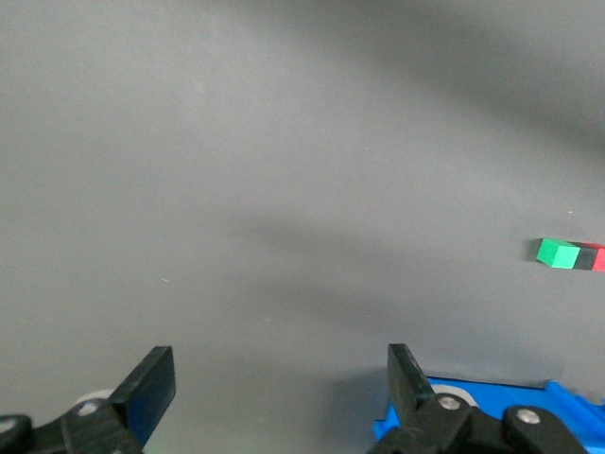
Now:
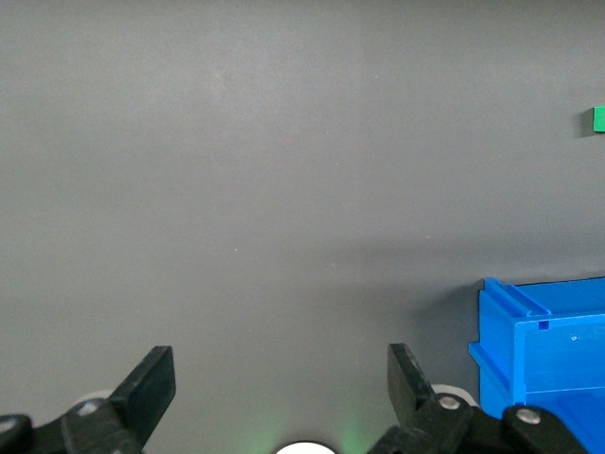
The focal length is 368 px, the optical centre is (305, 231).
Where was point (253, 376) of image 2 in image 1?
hidden
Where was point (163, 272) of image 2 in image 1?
[68, 283]
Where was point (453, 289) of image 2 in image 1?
[375, 369]
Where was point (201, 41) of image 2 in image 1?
[191, 42]
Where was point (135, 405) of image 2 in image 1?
on the gripper
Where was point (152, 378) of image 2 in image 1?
on the gripper
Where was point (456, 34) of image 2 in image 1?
[452, 132]
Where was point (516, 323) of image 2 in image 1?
hidden
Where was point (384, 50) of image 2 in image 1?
[382, 123]
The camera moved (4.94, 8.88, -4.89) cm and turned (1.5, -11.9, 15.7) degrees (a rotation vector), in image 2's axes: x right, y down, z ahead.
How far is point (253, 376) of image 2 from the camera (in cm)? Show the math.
Match in image 1: hidden, so can't triangulate
Depth ≈ 64.7 cm
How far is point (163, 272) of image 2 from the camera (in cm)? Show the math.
Match in image 1: (68, 283)
Lens distortion: small
Without the rotation = (68, 283) rotated by (-1.5, 11.9, -15.7) degrees = (184, 334)
Parallax in y = 334 − 272 = 62 px
Pixels from centre = 334 − 231 = 103 px
Depth = (focal length × move down − pixels from centre × move ahead) / parallax = (368 × 8.88 − 103 × (-4.89)) / 62 = (3267.84 − (-503.67)) / 62 = 3771.51 / 62 = 60.8 cm
